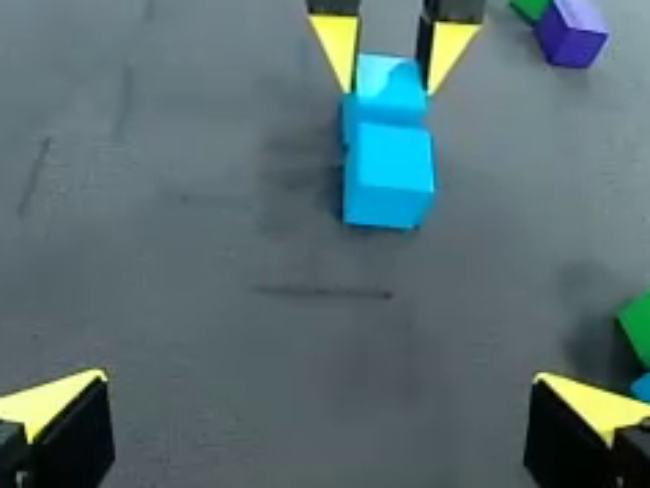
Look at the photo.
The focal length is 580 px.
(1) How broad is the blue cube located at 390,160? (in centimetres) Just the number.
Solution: 3.4
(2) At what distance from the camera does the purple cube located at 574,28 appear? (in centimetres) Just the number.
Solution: 29.4
